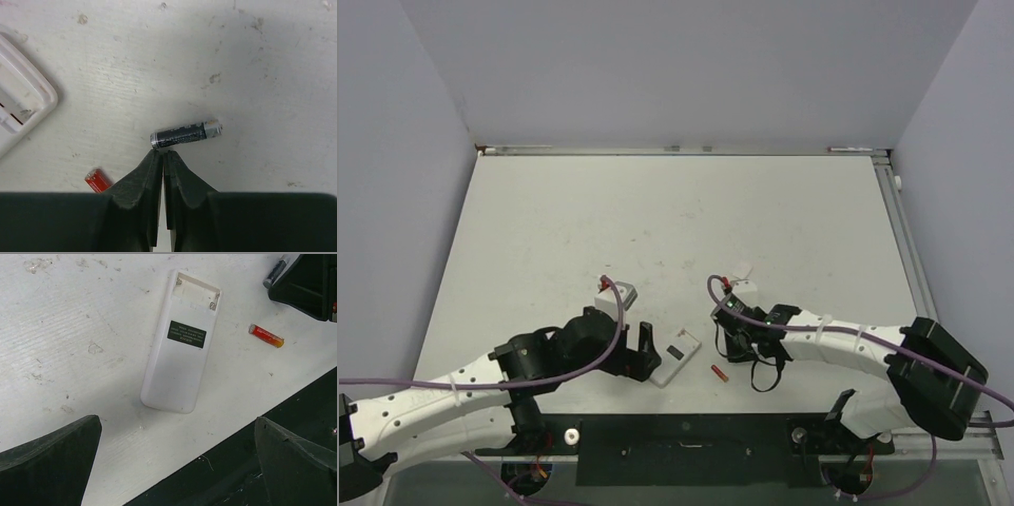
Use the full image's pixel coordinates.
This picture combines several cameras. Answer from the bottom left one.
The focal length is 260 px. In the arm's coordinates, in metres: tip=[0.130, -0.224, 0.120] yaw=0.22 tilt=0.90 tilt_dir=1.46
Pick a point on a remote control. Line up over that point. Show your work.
Remote control: at (180, 366)
Going straight down, the gripper lands at: (139, 403)
Offset right in the picture ~ 0.036 m
Offset up in the picture ~ 0.034 m
Picture right, in the arm's axes = (cos(yaw), sin(yaw)) = (cos(0.22), sin(0.22)) = (0.976, 0.218)
Picture up, in the arm's axes = (-sin(yaw), cos(yaw)) = (-0.218, 0.976)
Move = offset right * picture right + offset up * picture up = 0.036 * (0.976, 0.218) + 0.034 * (-0.218, 0.976) = (0.028, 0.041) m
Target = tip + move = (0.130, -0.224) + (0.028, 0.041) = (0.158, -0.183) m
Length of the move = sqrt(0.028**2 + 0.041**2) = 0.050 m
Already lined up (within 0.02 m)? 0.050 >= 0.02, so no
